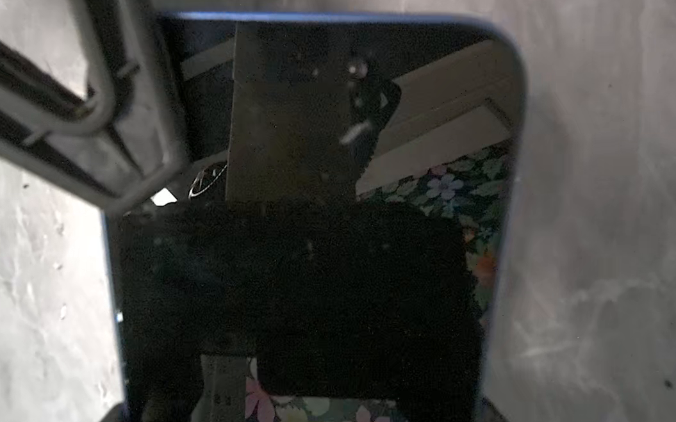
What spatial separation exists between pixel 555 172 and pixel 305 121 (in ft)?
0.239

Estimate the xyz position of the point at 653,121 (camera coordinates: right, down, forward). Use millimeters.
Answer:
(80, -22, 119)

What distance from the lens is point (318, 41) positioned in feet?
0.258

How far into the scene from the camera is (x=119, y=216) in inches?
3.08

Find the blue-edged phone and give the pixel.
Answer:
(304,272)

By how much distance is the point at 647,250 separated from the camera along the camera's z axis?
121 millimetres

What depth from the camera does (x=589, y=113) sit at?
11.8 centimetres

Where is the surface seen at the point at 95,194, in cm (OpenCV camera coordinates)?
(-4.0, -0.3, 6.7)

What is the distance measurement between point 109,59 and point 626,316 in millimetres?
133

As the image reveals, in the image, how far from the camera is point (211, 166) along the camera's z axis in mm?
79

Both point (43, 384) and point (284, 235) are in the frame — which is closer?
point (284, 235)

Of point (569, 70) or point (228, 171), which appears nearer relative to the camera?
point (228, 171)

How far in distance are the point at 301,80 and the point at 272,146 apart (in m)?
0.013

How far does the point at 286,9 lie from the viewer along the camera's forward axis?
0.111 metres

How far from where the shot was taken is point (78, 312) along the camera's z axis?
0.113 meters

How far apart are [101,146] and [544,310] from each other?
0.367 ft

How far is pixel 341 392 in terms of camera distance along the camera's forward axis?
0.094 m
